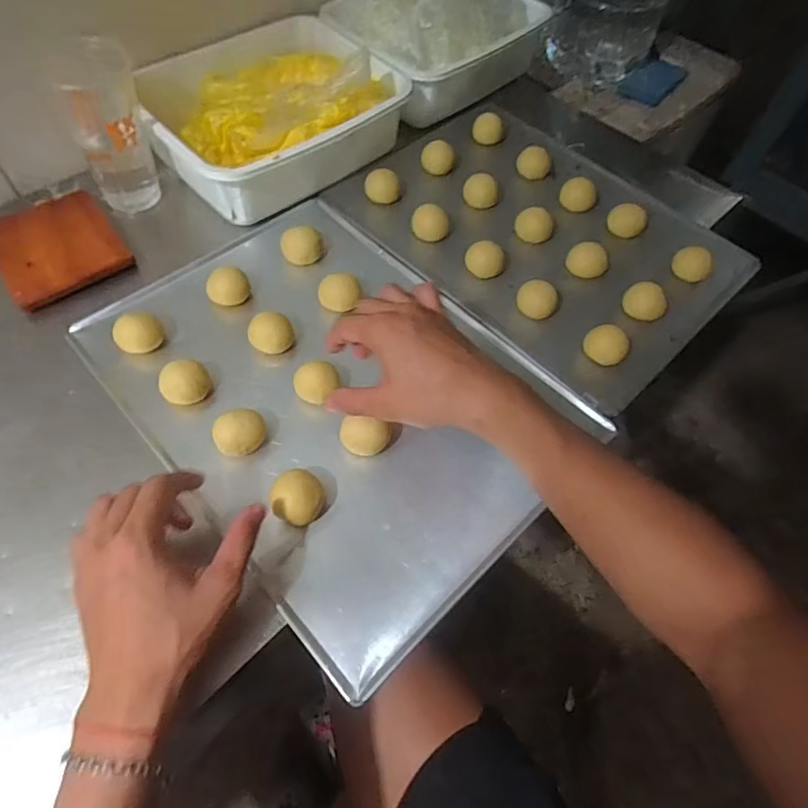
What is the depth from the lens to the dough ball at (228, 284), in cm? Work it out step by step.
Opposite edges: (205, 287), (251, 287)
Actual span across the view ≈ 4.8 cm
Apparent span = 251 - 205 = 46 px
Focal length ≈ 510 px
Distance = focal length × actual span / apparent span = 510 × 4.8 / 46 = 53.2 cm
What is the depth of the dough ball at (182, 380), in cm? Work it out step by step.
Opposite edges: (157, 382), (212, 382)
Actual span across the view ≈ 5.1 cm
Apparent span = 212 - 157 = 55 px
Distance = focal length × actual span / apparent span = 510 × 5.1 / 55 = 47.3 cm
